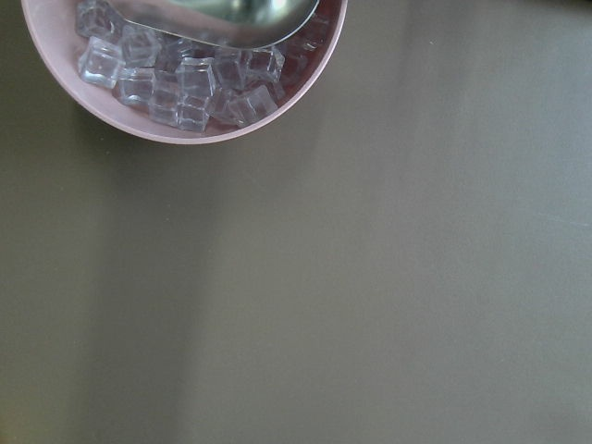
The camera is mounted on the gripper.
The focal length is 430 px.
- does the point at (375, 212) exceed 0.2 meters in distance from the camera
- yes
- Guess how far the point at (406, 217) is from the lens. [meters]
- The point at (406, 217) sits about 0.366 meters away.
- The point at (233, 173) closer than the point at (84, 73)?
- no
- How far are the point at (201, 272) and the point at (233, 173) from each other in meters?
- Best guess: 0.088 meters.
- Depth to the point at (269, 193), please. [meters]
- The depth is 0.361 meters.
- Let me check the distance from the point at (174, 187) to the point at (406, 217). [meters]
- Roughly 0.198 meters.
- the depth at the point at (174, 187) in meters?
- Around 0.358 meters.
